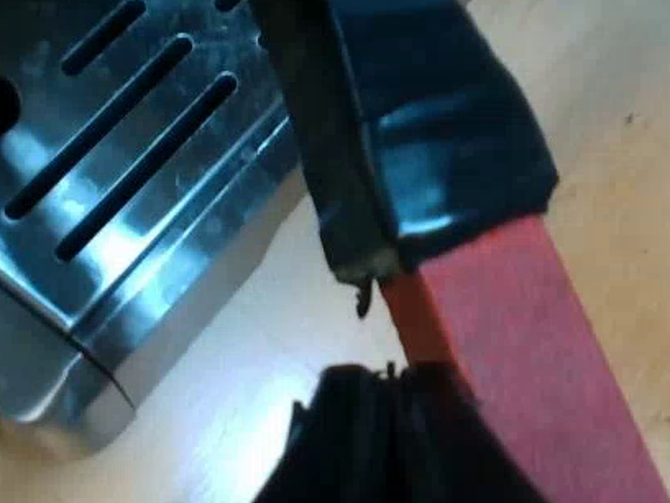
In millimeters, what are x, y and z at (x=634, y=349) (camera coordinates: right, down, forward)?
(102, 33, 340)

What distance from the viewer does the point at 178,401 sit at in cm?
29.6

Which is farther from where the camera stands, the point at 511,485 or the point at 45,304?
the point at 45,304

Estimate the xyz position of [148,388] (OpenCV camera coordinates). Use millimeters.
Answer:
(-51, 38, 278)

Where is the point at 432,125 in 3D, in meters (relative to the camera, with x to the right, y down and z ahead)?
(0.012, -0.016, 0.122)

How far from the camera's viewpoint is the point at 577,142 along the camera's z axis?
0.355 metres

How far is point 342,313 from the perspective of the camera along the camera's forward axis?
0.316 meters

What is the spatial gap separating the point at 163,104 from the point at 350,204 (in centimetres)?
14.6

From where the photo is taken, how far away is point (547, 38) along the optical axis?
36.3cm

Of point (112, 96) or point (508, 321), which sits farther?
point (112, 96)

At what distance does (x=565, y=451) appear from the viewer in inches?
4.55

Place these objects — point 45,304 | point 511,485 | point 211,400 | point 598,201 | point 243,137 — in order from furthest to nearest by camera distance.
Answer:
point 598,201, point 211,400, point 243,137, point 45,304, point 511,485

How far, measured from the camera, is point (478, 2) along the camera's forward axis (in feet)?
1.176

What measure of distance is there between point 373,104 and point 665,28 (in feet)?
0.957

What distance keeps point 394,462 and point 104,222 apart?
15.8 cm

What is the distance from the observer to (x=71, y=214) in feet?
0.806

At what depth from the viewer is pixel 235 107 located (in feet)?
0.866

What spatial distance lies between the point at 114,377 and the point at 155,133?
6.2cm

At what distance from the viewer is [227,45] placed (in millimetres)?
267

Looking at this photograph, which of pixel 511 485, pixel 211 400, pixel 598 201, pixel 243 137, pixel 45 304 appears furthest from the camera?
pixel 598 201

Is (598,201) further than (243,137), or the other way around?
(598,201)
